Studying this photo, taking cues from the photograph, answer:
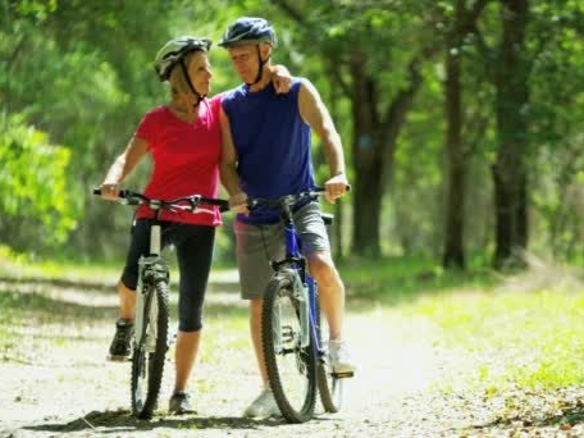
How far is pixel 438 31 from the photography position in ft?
138

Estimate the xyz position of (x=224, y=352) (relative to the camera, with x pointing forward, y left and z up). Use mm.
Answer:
(21762, 586, -1166)

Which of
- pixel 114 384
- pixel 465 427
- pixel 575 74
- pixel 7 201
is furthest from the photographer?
pixel 575 74

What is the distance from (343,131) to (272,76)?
63.1 meters

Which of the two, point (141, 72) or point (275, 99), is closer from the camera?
point (275, 99)

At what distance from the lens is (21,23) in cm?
2778

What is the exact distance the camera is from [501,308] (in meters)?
26.3

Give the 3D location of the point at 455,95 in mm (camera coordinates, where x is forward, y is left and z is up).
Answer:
(43586, -2854, 2160)

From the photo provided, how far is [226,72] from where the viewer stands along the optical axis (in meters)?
60.1

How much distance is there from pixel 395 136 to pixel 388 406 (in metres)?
43.1

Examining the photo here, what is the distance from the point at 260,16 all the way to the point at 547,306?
2437 centimetres

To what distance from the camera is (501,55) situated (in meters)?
37.9

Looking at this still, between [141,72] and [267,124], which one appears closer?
[267,124]

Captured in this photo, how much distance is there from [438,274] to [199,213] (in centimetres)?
2843

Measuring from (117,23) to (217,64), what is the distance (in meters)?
27.1

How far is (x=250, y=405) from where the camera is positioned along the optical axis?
1465 centimetres

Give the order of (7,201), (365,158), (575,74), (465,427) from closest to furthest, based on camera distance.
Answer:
(465,427), (7,201), (575,74), (365,158)

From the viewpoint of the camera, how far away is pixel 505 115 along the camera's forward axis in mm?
37268

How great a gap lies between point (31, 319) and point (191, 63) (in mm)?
12635

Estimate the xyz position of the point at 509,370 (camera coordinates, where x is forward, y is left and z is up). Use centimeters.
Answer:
(1717, -149, -105)

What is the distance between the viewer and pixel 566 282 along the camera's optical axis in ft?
95.8

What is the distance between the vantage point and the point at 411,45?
4750cm

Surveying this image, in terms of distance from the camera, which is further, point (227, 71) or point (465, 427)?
point (227, 71)
